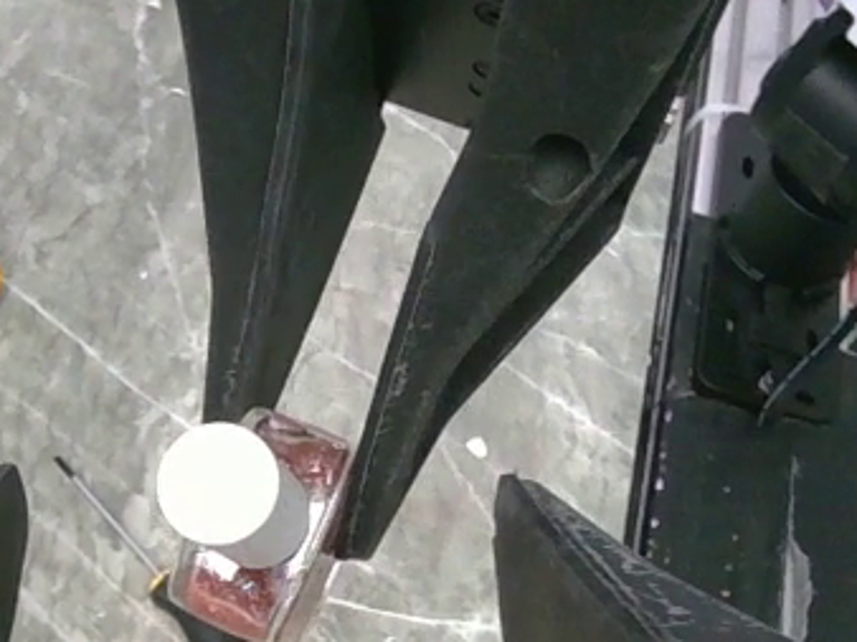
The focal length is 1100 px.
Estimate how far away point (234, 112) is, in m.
0.150
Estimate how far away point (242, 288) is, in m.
0.164
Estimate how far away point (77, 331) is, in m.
0.519
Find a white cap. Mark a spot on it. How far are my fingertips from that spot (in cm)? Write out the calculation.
Where the fingertips would meet: pixel (259, 498), depth: about 14.9 cm
White cap: pixel (229, 491), depth: about 13.5 cm
Forward = object depth - fingertip depth = 13.5 - 14.9 = -1.4 cm
Right of the fingertips: about -0.3 cm
Down from the fingertips: about -0.3 cm
Distance = sqrt(forward^2 + right^2 + down^2) = sqrt((-1.4)^2 + (-0.3)^2 + (-0.3)^2) = 1.5 cm
